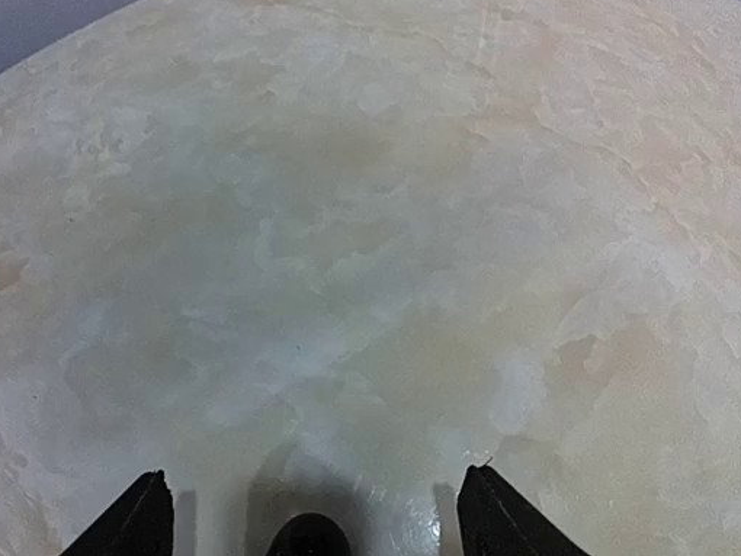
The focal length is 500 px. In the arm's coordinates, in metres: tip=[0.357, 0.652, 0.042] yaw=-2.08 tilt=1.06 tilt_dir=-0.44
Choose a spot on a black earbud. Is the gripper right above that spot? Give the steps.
Black earbud: pixel (310, 546)
Where the gripper would land: (330, 509)
Gap right in the picture ≈ -0.005 m
Gap up in the picture ≈ -0.010 m
Picture right, in the arm's axes = (cos(yaw), sin(yaw)) = (cos(-2.08), sin(-2.08)) = (-0.487, -0.873)
Picture up, in the arm's axes = (-sin(yaw), cos(yaw)) = (0.873, -0.487)
Move = gap right * picture right + gap up * picture up = -0.005 * (-0.487, -0.873) + (-0.010) * (0.873, -0.487) = (-0.006, 0.009) m
New position = tip + move = (0.357, 0.652) + (-0.006, 0.009) = (0.351, 0.661) m
Distance to move = sqrt((-0.006)^2 + 0.009^2) = 0.011 m
Lined up (within 0.02 m)? 0.011 < 0.02, so yes
